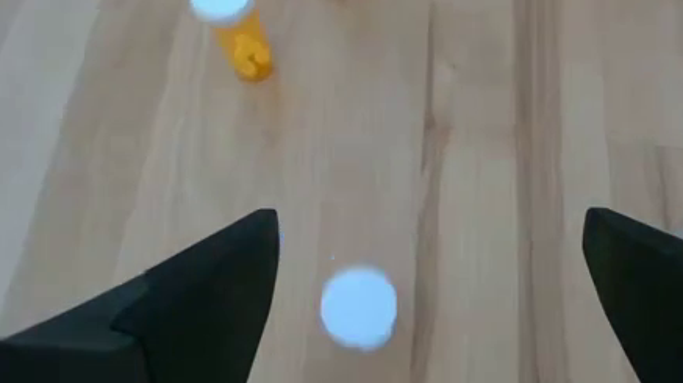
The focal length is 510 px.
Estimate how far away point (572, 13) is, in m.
0.28
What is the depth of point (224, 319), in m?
0.08
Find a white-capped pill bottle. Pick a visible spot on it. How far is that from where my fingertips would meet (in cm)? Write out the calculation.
Where the fingertips would meet: pixel (435, 234), depth ≈ 11.0 cm
White-capped pill bottle: pixel (355, 307), depth ≈ 16.9 cm
Ahead = object depth − fingertip depth = 16.9 − 11.0 = 5.9 cm
Right of the fingertips ≈ -2.1 cm
Down from the fingertips ≈ 3.5 cm
Straight-line distance = √(ahead² + right² + down²) = √(5.9² + (-2.1)² + 3.5²) = 7.2 cm
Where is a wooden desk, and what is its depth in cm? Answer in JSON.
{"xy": [479, 94], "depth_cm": 26.4}
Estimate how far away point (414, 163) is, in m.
0.25
